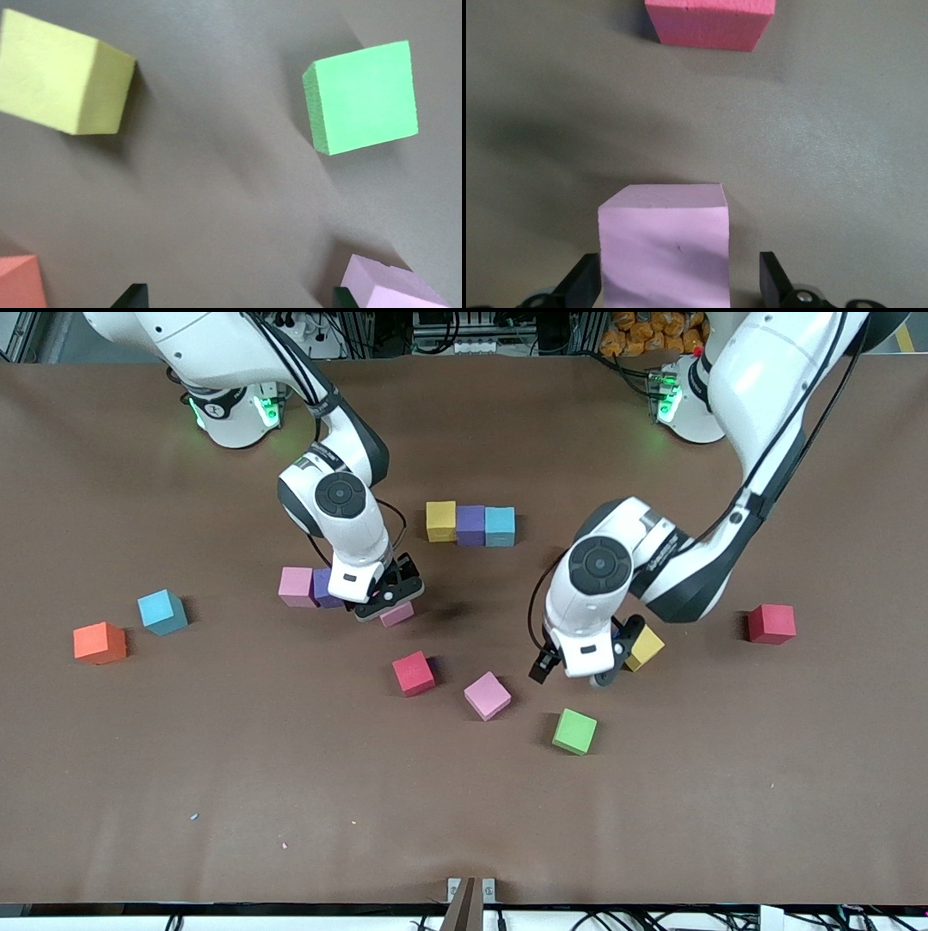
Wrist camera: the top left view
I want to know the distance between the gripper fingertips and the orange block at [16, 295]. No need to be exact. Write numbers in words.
twenty-two centimetres

